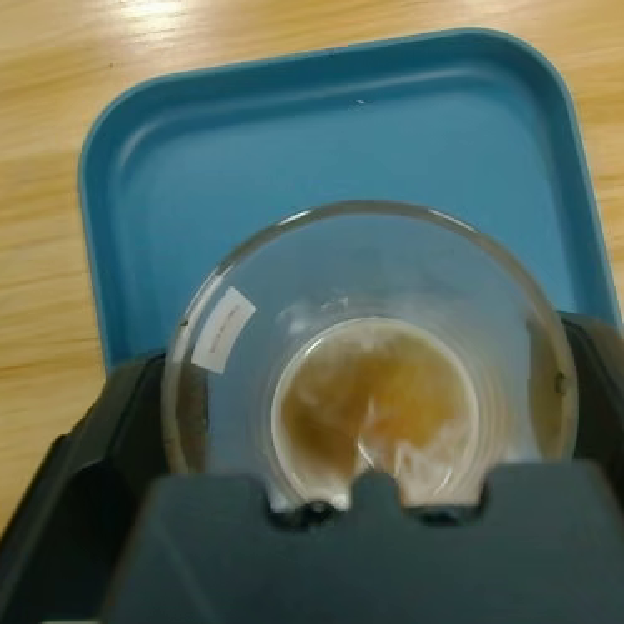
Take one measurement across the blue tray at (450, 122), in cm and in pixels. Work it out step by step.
Real size ≈ 17.8 cm
Edges: (83, 214), (587, 174)
Size in pixels = √((587 - 83)² + (214 - 174)²) = 506 px
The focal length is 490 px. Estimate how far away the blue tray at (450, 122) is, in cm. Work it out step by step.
Distance from the camera = focal length · real size / size in pixels = 490 · 17.8 / 506 = 17.2 cm
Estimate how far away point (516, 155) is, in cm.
18.3
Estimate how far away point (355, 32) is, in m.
0.188
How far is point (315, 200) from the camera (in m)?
0.181
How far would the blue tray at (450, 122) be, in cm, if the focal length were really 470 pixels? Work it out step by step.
Distance from the camera = focal length · real size / size in pixels = 470 · 17.8 / 506 = 16.5 cm
